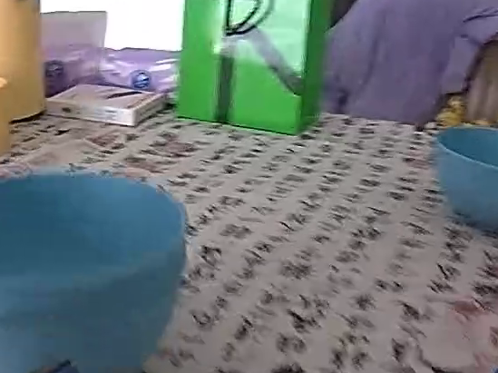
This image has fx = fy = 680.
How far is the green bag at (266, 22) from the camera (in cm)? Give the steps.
Actual size ≈ 17.9 cm
Edge pixels: (184, 15), (326, 28)
Size in pixels = sqrt((326 - 184)^2 + (28 - 15)^2) = 143 px
Distance from the camera = focal length * actual size / size in pixels = 680 * 17.9 / 143 = 85.1 cm
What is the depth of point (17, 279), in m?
0.263
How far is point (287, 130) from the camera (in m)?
0.824
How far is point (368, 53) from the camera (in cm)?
139.2
